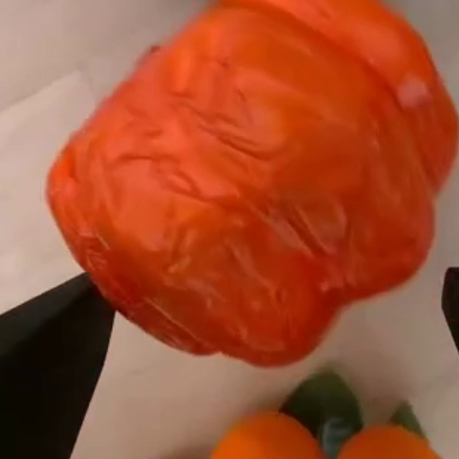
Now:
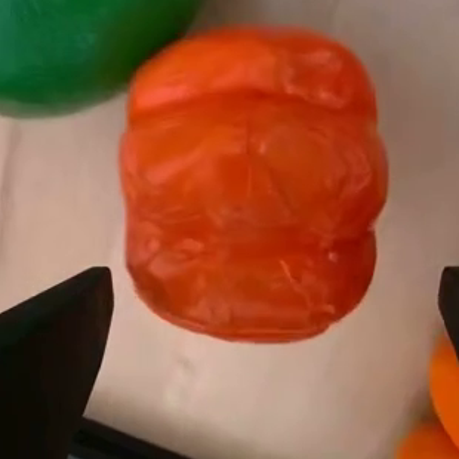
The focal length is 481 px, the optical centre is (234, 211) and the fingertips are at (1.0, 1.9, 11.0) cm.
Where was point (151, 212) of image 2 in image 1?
[197, 110]
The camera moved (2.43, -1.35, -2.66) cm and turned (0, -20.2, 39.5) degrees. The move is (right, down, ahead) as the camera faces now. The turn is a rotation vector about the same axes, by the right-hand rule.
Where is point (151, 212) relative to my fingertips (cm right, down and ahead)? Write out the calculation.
In image 1: (197, 110)
Lens distortion: small
Without the rotation = (197, 110) rotated by (0, 20.2, -39.5) degrees = (298, 99)
Parallax in x = 298 - 151 = 147 px
Pixels from centre = 298 - 234 = 64 px
Depth = (focal length × move right - pixels from centre × move ahead) / parallax = (481 × 2.43 - 64 × (-2.66)) / 147 = (1168.83 - (-170.24)) / 147 = 1339.07 / 147 = 9.1 cm
Right of the camera = (x - centre x) × depth / focal length = (151 - 234) × 9.1 / 481 = -1.6 cm
Down from the camera = (y - centre y) × depth / focal length = (212 - 211) × 9.1 / 481 = 0.0 cm
Offset = (right, down, depth) - fingertips = (-1.6, 0.0, 9.1) - (1.0, 1.9, 11.0) = (-2.6, -1.9, -1.9) cm
Between the fingers? no
